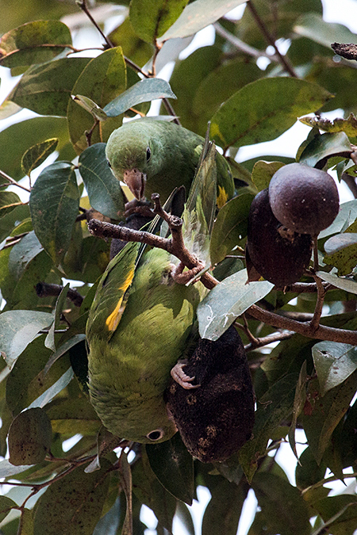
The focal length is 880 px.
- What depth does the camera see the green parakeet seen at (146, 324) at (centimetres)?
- Around 60.8 centimetres
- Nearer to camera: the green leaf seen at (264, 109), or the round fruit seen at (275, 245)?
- The round fruit
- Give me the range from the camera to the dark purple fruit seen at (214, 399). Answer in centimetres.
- Around 55.7 centimetres
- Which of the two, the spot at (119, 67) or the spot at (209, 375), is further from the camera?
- The spot at (119, 67)
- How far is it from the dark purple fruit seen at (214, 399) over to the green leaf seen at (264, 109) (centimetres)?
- Around 27.0 centimetres
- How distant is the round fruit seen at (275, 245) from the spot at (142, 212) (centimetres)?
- Around 23.1 centimetres
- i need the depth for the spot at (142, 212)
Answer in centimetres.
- Around 71.3 centimetres
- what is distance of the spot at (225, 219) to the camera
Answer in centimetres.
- Around 53.6 centimetres
